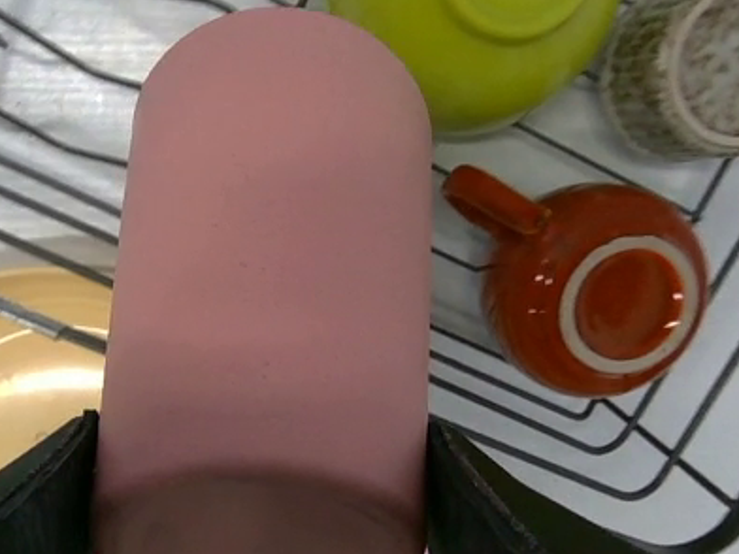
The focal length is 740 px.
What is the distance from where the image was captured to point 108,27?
0.302 meters

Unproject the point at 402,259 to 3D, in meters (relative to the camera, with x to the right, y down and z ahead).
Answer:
(0.006, -0.003, 0.137)

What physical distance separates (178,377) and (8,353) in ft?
0.772

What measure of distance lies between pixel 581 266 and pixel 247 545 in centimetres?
17.9

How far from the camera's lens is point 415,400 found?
0.129m

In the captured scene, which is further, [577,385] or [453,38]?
[577,385]

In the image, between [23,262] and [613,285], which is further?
[23,262]

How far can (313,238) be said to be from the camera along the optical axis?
0.414ft

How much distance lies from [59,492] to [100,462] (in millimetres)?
12

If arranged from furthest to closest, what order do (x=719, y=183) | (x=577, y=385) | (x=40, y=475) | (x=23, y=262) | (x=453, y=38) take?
(x=719, y=183)
(x=23, y=262)
(x=577, y=385)
(x=453, y=38)
(x=40, y=475)

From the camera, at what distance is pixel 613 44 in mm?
309

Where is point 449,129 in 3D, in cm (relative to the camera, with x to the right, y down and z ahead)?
(3.0, -5.5, 29.0)

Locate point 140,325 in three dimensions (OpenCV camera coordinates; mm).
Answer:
(-39, 8, 123)

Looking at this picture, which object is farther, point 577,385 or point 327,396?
point 577,385

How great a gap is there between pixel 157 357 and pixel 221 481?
24 millimetres

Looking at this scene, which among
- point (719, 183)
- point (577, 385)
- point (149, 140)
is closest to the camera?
point (149, 140)

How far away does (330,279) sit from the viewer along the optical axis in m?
0.124

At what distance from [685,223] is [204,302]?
0.212 meters

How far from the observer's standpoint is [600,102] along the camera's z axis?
338 mm

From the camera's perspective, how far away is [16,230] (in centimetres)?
30.9

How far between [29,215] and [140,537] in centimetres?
23.1

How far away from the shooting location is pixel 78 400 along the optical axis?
0.322m

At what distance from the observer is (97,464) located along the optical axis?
0.121 meters
